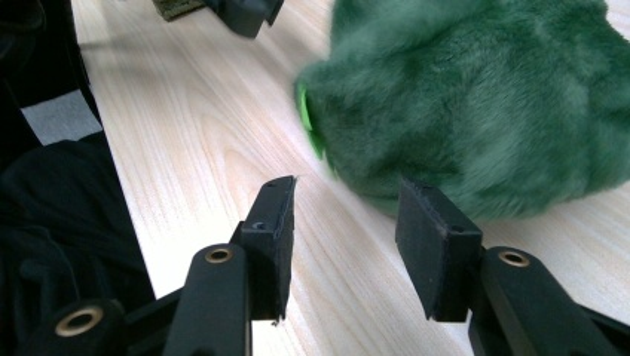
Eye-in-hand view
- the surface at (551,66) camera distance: 0.126 m
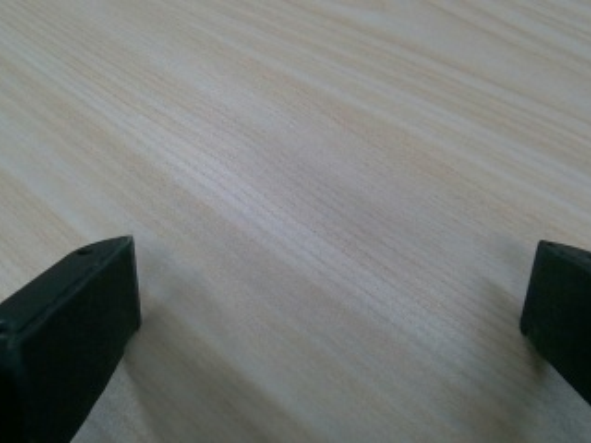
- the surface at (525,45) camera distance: 0.144 m
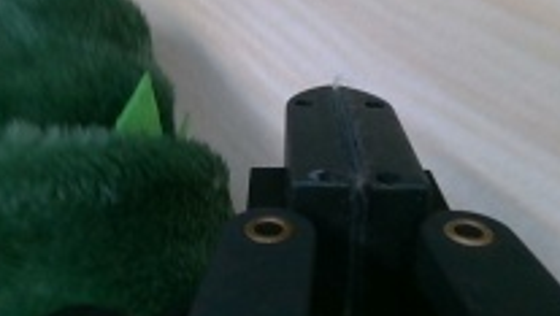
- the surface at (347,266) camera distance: 0.079 m
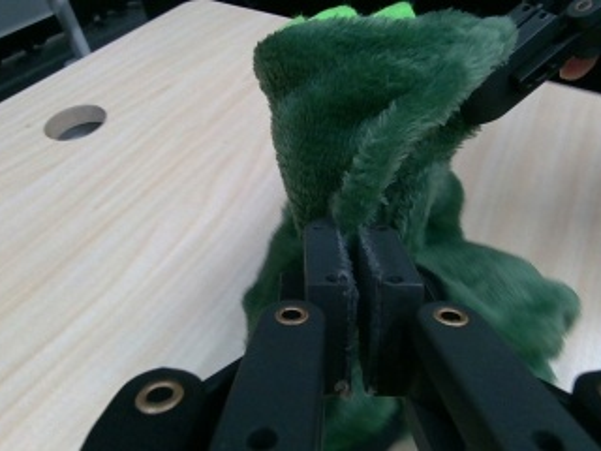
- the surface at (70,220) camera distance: 0.273 m
